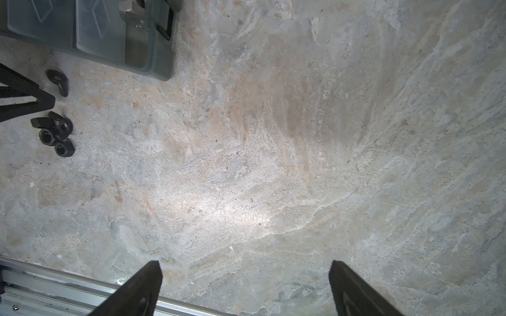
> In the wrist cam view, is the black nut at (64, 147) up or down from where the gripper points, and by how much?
0.8 centimetres up
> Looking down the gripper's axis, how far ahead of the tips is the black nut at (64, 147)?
16.4 centimetres
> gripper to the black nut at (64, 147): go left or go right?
left
